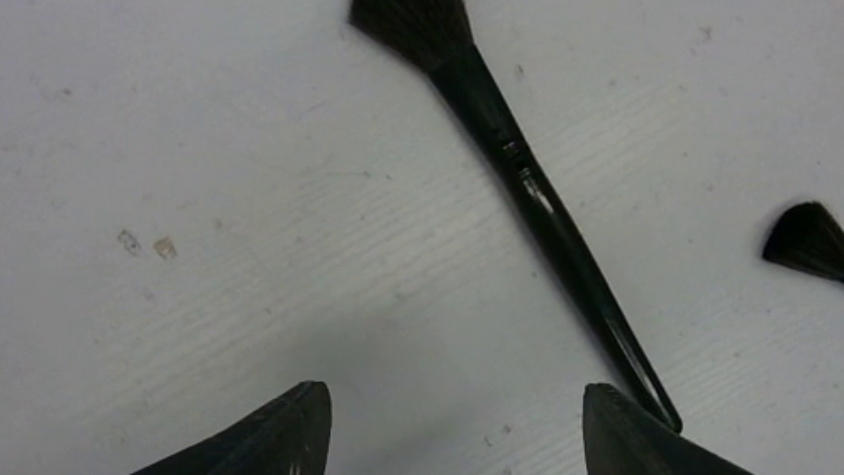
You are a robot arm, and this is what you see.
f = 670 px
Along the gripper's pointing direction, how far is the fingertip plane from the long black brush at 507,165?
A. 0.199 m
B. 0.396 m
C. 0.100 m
C

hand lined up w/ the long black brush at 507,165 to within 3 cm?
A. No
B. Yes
B

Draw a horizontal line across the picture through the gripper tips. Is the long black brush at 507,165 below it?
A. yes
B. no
B

